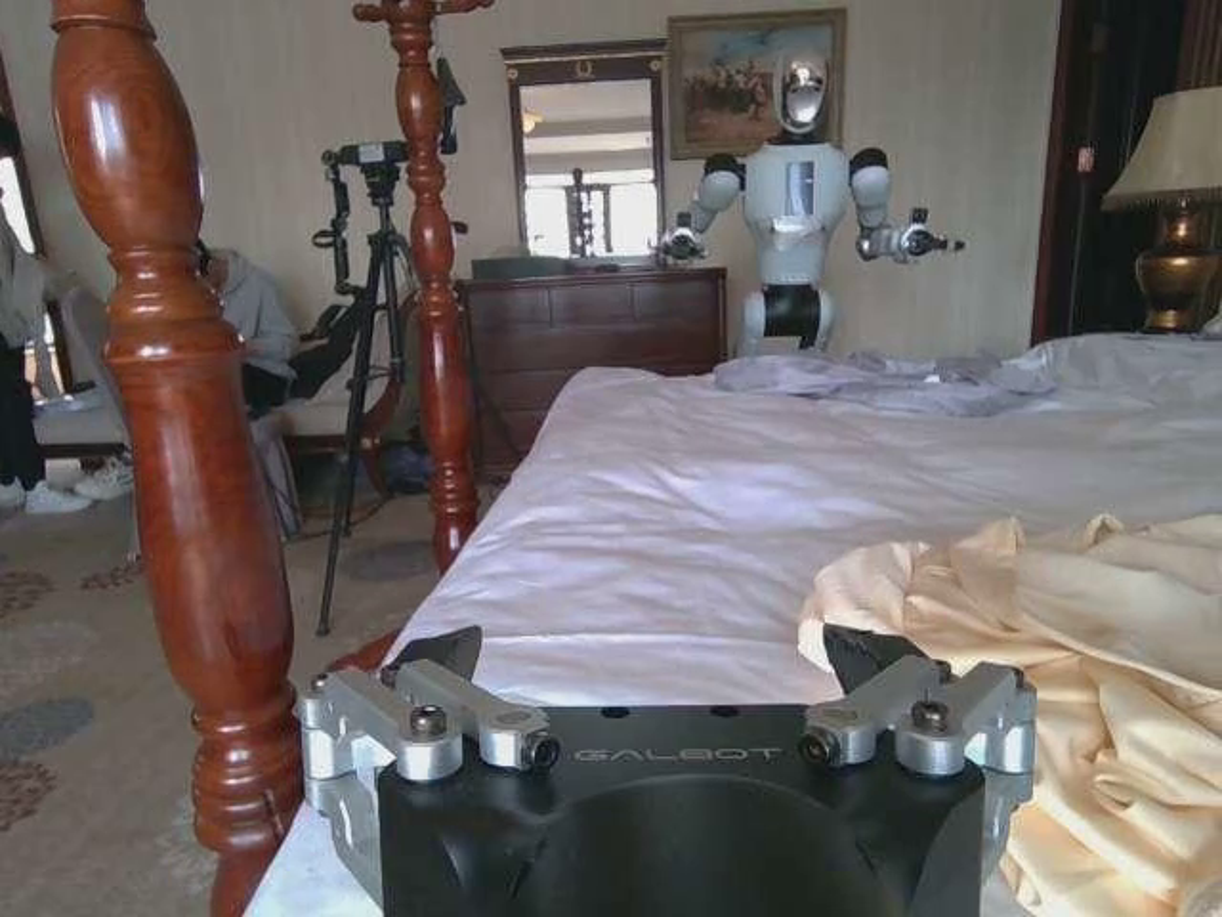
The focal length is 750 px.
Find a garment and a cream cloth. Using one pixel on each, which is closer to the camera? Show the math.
Garment: at (252, 306), depth ≈ 303.5 cm
Cream cloth: at (1104, 610), depth ≈ 40.3 cm
Compare the depths: 40.3 < 303.5
Closer to the camera: cream cloth
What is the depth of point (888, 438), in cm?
106.4
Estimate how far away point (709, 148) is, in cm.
352.7
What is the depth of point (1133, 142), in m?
3.28
